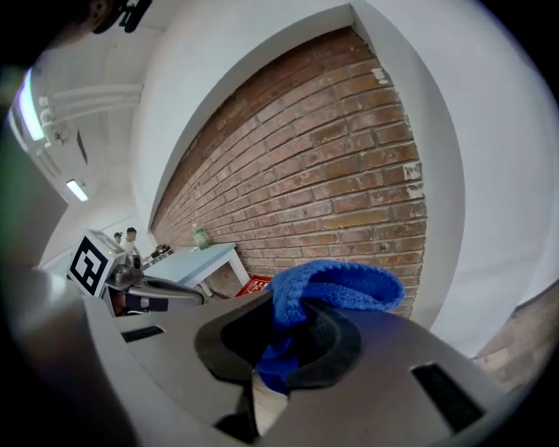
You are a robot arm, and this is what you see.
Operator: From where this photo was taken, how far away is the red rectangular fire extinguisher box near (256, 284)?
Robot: Around 688 millimeters
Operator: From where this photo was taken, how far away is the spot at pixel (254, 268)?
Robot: Around 831 millimeters
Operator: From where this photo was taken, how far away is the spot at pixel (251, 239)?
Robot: Around 733 millimeters
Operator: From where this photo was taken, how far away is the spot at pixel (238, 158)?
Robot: Around 570 millimeters
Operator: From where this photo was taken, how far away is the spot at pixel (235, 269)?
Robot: Around 819 millimeters
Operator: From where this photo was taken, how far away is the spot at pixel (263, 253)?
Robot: Around 728 millimeters
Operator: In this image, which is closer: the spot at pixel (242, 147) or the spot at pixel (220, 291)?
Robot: The spot at pixel (242, 147)
